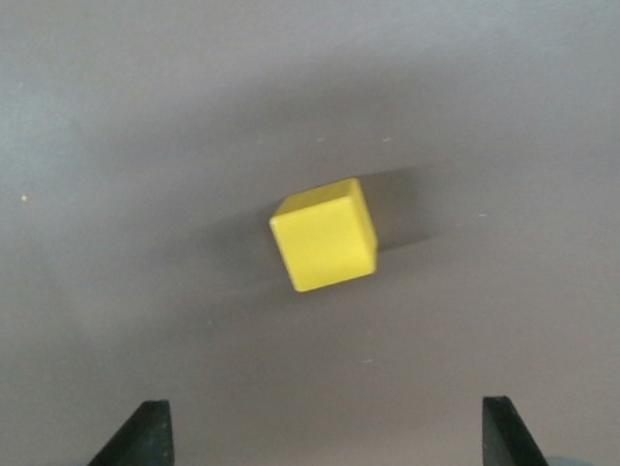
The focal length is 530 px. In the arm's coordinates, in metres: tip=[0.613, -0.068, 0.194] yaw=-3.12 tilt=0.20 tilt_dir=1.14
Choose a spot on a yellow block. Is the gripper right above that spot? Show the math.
Yellow block: at (321, 226)
Where the gripper would land: (363, 241)
Offset right in the picture ≈ -0.025 m
Offset up in the picture ≈ 0.010 m
Picture right, in the arm's axes = (cos(yaw), sin(yaw)) = (cos(-3.12), sin(-3.12)) = (-1.000, -0.022)
Picture up, in the arm's axes = (-sin(yaw), cos(yaw)) = (0.022, -1.000)
Move = offset right × picture right + offset up × picture up = -0.025 × (-1.000, -0.022) + 0.010 × (0.022, -1.000) = (0.025, -0.009) m
Goal = tip + move = (0.613, -0.068) + (0.025, -0.009) = (0.638, -0.077) m
Length of the move = √(0.025² + (-0.009)²) = 0.027 m
Lined up (within 0.02 m)? 0.027 ≥ 0.02, so no
